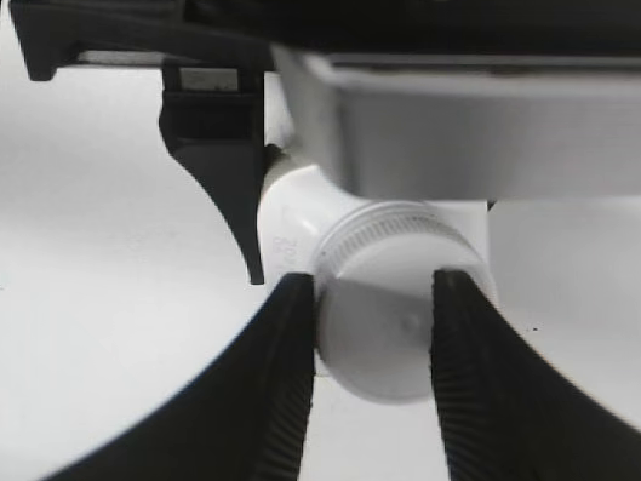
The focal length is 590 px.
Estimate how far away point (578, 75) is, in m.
0.07
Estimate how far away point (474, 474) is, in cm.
8.5
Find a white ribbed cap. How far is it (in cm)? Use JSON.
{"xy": [377, 262], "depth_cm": 12.6}
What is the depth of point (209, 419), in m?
0.07
